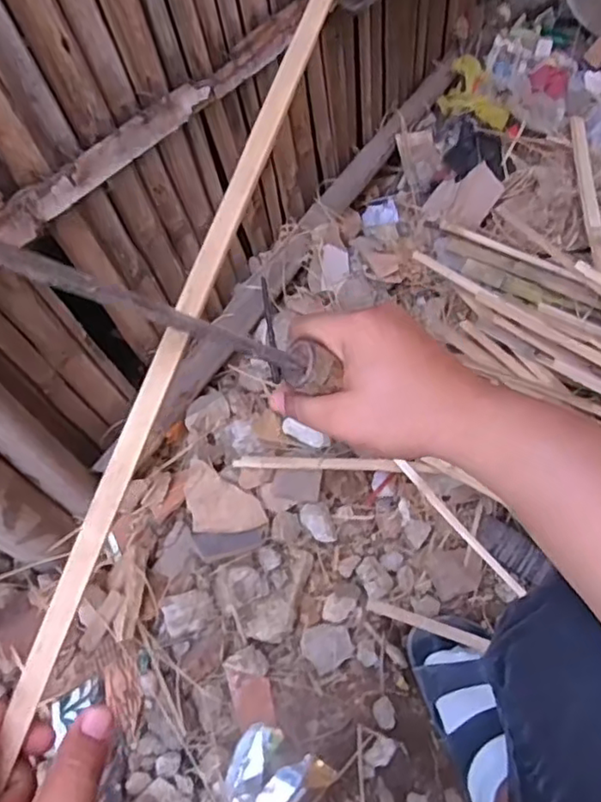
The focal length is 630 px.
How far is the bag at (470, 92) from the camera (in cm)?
111.4
